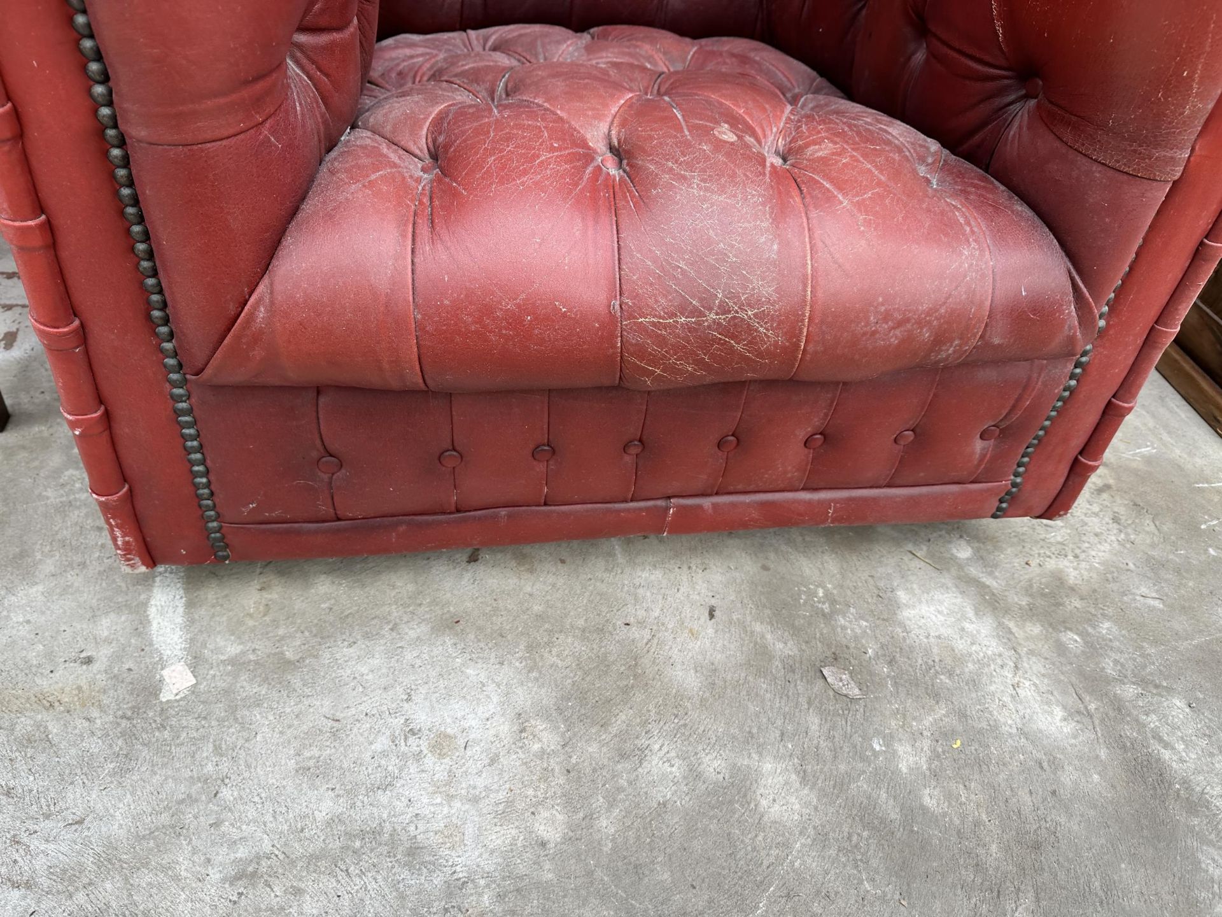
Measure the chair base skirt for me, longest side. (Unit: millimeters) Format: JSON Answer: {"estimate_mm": 566}
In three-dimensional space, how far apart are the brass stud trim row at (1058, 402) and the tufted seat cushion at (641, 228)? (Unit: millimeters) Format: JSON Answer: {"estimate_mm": 350}
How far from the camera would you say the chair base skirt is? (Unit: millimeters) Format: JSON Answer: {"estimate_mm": 744}
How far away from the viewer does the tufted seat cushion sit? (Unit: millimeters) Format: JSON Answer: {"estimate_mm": 582}
